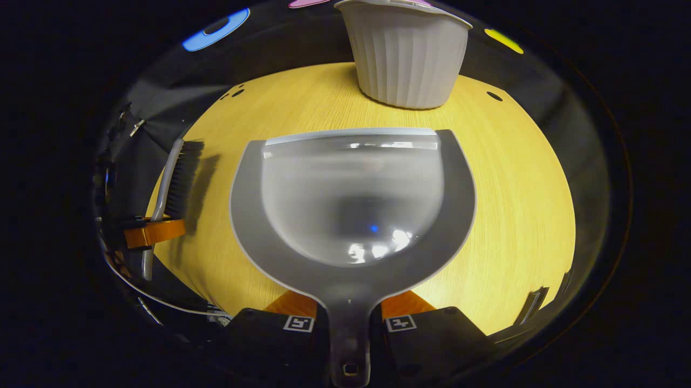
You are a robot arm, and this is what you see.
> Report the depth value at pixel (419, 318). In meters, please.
approx. 0.060 m
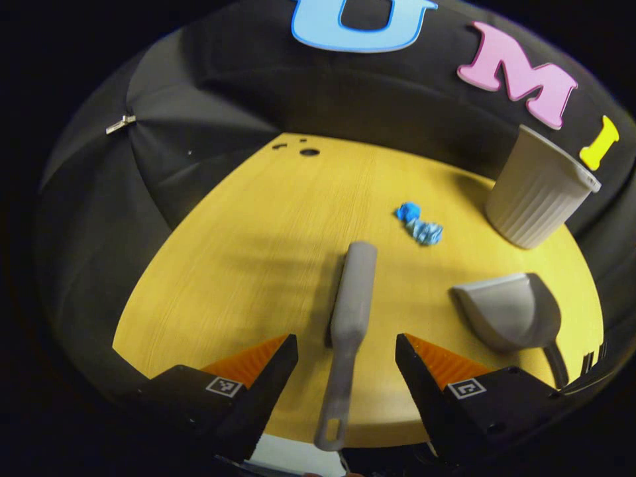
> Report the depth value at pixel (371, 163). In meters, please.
approx. 0.475 m
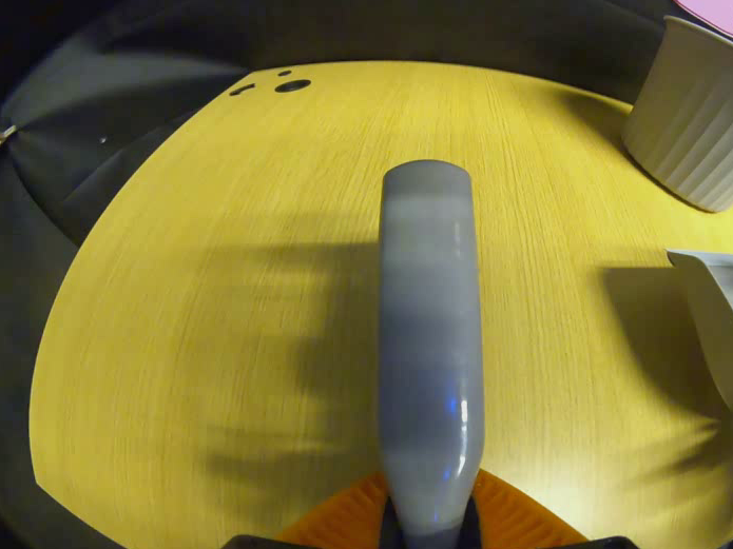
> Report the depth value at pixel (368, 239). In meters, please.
approx. 0.217 m
